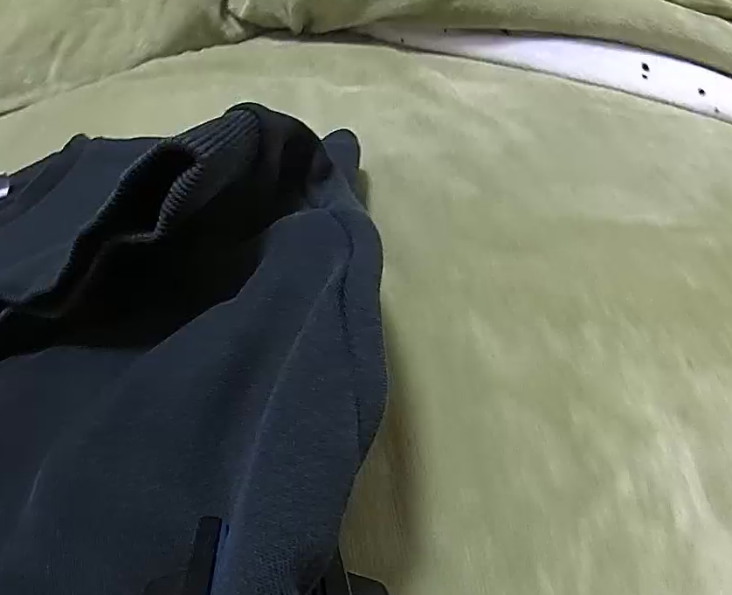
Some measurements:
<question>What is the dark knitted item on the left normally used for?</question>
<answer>Wearing on the upper body</answer>
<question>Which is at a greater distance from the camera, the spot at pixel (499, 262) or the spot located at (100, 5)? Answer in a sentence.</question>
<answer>From the camera's viewpoint, the farther of the spot at pixel (499, 262) and the spot located at (100, 5) is the spot located at (100, 5).</answer>
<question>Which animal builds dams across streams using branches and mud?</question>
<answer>The beaver</answer>
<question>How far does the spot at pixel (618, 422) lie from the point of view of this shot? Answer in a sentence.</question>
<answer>The distance from the camera to the spot at pixel (618, 422) is 17.1 centimeters.</answer>
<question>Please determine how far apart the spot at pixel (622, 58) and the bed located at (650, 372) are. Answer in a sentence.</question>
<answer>The actual distance between the spot at pixel (622, 58) and the bed located at (650, 372) is close to 34.1 centimeters.</answer>
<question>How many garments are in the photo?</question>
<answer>One</answer>
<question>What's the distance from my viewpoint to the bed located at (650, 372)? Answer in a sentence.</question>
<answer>Measured from the camera, the bed located at (650, 372) is 18.6 centimeters away.</answer>
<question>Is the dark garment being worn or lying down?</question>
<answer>It is lying down on the green fabric.</answer>
